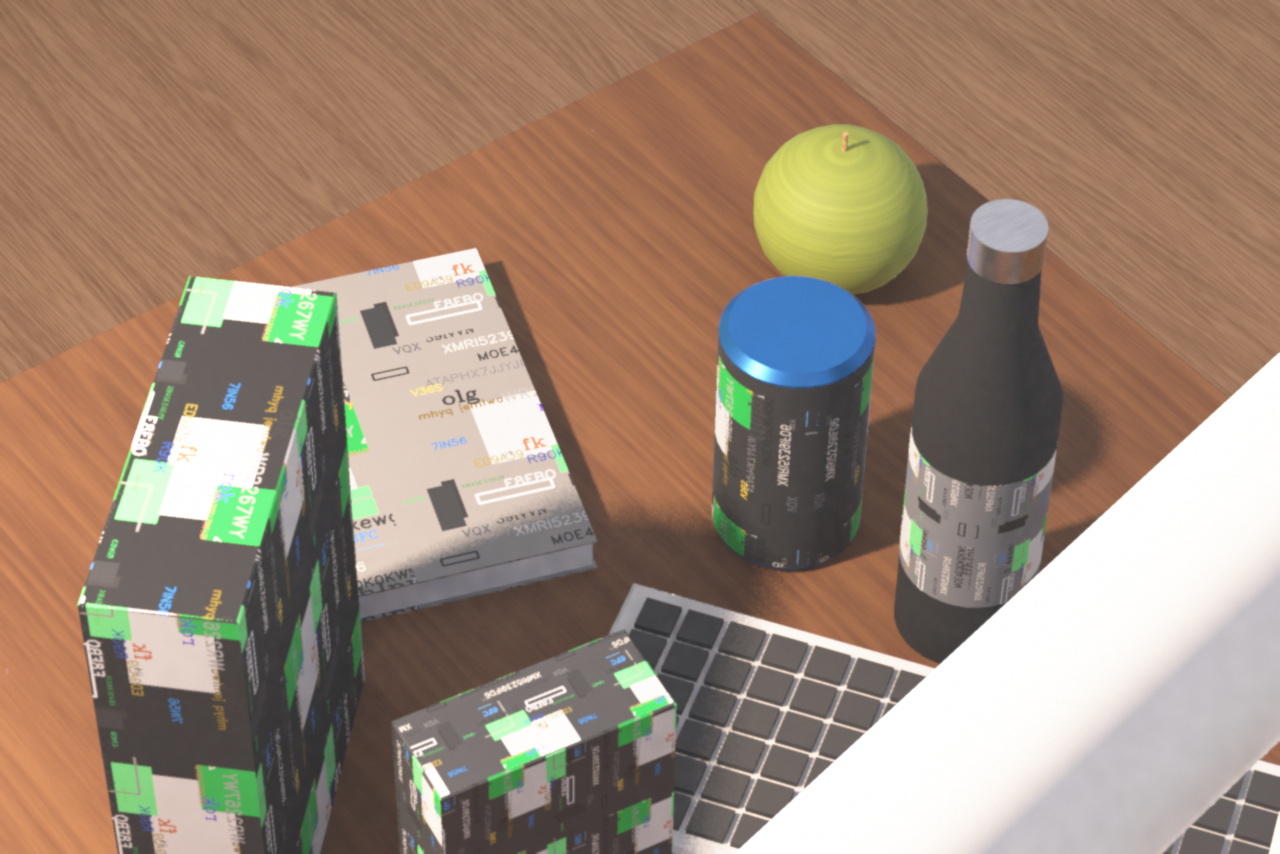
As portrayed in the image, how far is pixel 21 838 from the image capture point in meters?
1.422

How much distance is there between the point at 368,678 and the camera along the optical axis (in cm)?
148.2

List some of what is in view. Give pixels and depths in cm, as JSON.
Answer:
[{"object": "bottle", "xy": [980, 443], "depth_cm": 139.0}, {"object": "book", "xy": [447, 443], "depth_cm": 155.3}]

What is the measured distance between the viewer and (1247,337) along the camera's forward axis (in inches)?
110.02

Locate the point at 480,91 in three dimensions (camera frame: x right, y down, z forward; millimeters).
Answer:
(-137, -289, 2992)

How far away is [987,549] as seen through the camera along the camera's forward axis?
4.706 feet

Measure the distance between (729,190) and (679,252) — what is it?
51 millimetres

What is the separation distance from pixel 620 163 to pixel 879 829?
3.021ft

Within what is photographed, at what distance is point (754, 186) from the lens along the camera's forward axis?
169.9 cm

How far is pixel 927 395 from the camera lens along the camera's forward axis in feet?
4.592

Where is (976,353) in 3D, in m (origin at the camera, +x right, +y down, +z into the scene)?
(0.133, -0.029, 1.374)

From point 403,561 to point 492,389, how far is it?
11.0 centimetres

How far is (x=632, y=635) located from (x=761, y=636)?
5.5 centimetres

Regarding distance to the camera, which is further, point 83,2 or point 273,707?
point 83,2

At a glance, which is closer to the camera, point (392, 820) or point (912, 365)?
point (392, 820)

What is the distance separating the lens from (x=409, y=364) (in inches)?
62.47

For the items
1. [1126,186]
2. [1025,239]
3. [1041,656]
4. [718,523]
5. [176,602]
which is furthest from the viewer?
[1126,186]

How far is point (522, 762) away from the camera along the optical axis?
4.040 ft
